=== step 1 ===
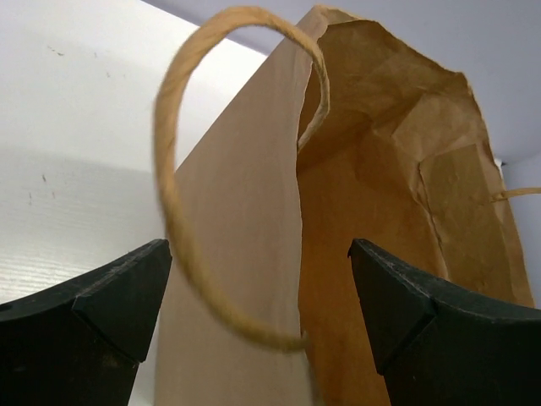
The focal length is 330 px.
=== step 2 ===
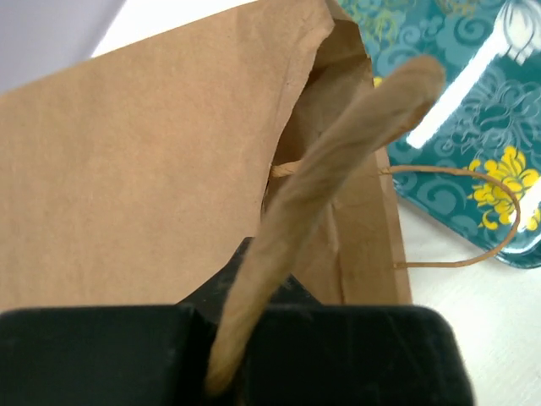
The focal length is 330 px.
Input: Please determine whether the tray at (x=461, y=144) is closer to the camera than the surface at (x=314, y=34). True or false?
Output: False
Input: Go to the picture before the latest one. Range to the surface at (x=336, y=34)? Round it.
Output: 19 cm
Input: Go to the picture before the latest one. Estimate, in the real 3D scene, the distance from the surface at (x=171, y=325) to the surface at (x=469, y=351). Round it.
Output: 30 cm
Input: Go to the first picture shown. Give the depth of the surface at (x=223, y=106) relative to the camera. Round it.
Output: 48 cm
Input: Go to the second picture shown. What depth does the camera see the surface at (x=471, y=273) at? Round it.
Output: 26 cm
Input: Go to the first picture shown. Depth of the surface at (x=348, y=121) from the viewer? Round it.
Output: 28 cm
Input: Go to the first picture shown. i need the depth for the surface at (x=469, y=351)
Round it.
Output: 6 cm
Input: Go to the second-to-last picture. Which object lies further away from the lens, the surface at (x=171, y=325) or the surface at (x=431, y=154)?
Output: The surface at (x=171, y=325)
